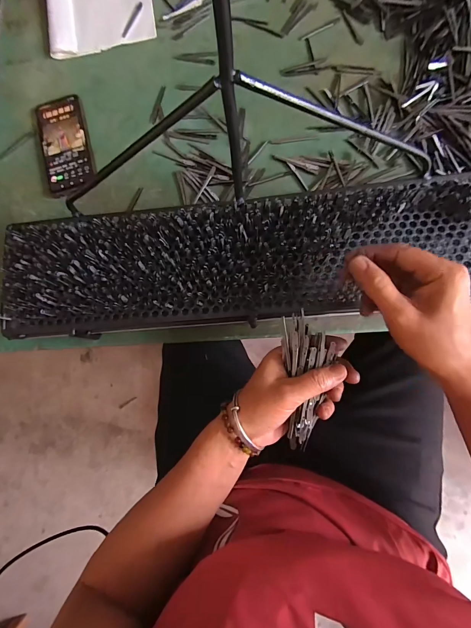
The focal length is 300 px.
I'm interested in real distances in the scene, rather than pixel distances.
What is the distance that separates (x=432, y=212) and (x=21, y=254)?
0.480 m

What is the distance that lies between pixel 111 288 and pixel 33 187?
272 mm

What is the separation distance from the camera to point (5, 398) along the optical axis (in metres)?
1.018

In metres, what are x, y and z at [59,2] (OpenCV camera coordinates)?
(-0.294, -0.521, 0.493)

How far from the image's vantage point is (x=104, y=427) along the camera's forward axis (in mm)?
1005

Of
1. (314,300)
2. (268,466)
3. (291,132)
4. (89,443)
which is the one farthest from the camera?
(89,443)

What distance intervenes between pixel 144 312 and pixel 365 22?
0.545 metres

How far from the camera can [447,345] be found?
8.68 inches

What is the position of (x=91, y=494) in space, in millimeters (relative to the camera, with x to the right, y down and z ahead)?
(-491, 615, 1006)

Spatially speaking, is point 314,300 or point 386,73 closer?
point 314,300

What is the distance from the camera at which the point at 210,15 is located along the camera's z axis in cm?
48.0

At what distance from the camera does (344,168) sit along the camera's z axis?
414mm

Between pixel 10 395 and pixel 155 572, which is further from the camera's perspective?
pixel 10 395

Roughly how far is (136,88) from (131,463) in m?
1.016

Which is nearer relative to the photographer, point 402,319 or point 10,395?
point 402,319

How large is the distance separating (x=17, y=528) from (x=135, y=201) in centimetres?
120.0

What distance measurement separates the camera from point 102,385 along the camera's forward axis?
3.396ft

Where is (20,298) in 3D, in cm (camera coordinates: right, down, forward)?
(-25.1, -1.8, 34.4)

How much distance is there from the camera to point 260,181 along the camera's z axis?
1.400 feet

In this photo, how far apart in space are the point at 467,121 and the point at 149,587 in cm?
65.0

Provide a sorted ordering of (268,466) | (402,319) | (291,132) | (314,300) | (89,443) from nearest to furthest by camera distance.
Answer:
(402,319) → (314,300) → (268,466) → (291,132) → (89,443)

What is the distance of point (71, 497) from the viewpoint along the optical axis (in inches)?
40.04

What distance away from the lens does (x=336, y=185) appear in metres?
0.414
